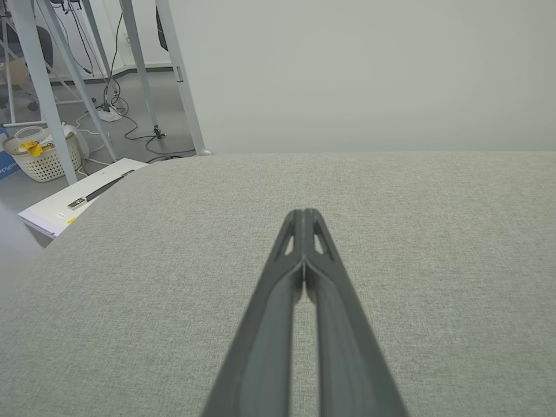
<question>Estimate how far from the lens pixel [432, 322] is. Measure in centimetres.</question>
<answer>The depth is 20.5 cm.</answer>
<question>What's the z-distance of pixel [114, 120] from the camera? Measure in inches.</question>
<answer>Roughly 67.4 in from the viewpoint.</answer>
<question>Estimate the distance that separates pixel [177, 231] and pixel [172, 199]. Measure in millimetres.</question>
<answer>The distance is about 69 mm.</answer>
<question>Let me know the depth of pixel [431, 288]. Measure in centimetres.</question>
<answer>The depth is 22.5 cm.</answer>
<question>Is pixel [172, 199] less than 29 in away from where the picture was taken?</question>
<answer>Yes</answer>
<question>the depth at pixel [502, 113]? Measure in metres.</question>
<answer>Somewhere near 0.535 m.</answer>
